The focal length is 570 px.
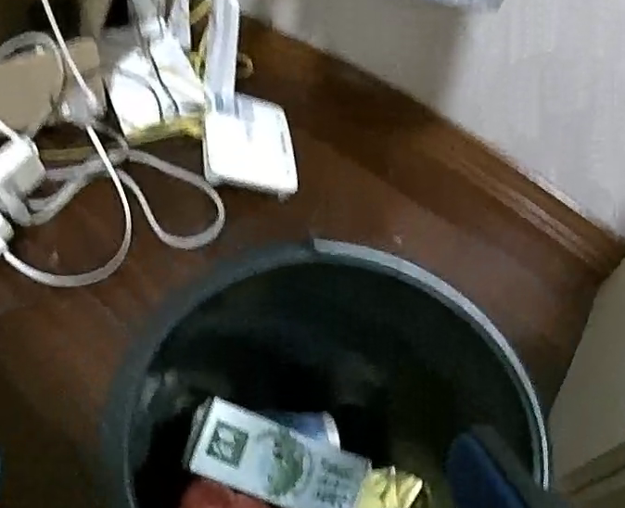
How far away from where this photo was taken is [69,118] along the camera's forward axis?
0.591 meters

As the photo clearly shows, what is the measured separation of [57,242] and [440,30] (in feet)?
1.697

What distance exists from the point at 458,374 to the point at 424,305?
0.185ft

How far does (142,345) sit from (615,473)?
0.360 meters

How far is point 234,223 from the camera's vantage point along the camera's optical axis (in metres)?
0.647

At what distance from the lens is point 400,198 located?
725 mm

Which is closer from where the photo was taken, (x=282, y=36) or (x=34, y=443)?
(x=34, y=443)

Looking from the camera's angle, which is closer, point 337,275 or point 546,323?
point 337,275

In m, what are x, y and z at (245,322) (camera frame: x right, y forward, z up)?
(-0.043, 0.363, -0.044)

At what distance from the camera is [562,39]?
0.562 m

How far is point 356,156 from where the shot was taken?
29.68 inches

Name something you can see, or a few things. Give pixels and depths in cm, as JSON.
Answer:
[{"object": "round black bin", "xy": [327, 259], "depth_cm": 33.5}, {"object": "yellow wrapper", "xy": [388, 493], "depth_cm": 42.1}, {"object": "white-and-green carton", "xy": [281, 461], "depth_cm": 37.5}]

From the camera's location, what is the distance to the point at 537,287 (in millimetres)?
683

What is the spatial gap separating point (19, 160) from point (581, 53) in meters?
0.640

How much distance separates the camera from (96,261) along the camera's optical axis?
579 millimetres

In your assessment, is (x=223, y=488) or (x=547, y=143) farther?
(x=547, y=143)

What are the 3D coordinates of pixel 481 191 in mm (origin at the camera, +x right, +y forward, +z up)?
(227, 732, 83)

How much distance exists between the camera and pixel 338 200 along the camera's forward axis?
0.701 metres
